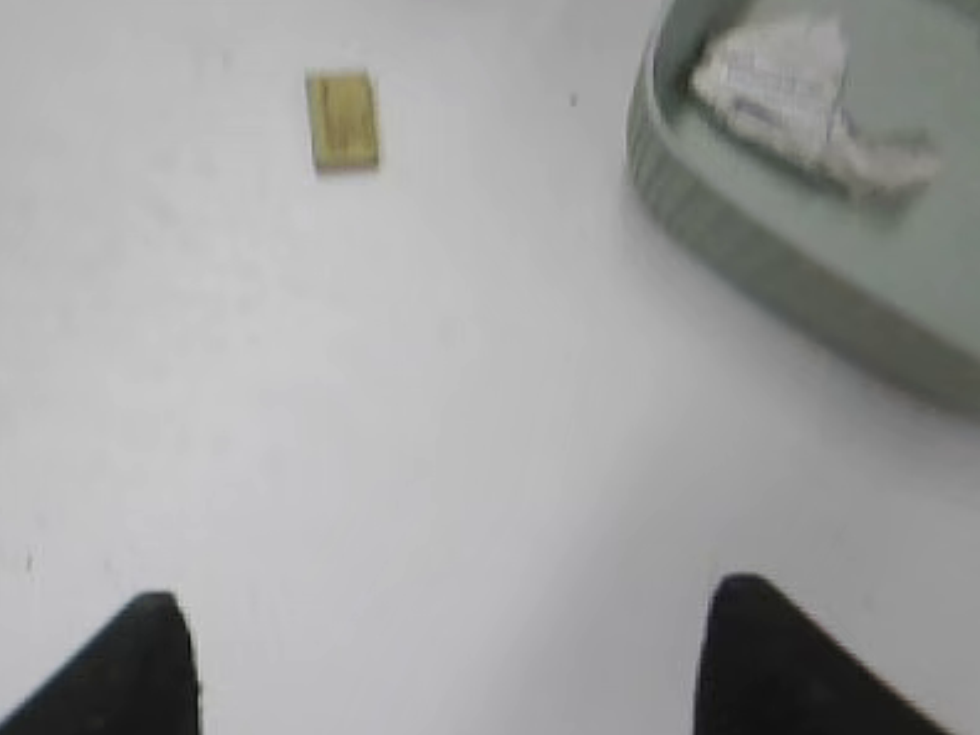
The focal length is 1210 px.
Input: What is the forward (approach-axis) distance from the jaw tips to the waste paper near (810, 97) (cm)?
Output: 30.3
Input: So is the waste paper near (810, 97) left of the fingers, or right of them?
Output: right
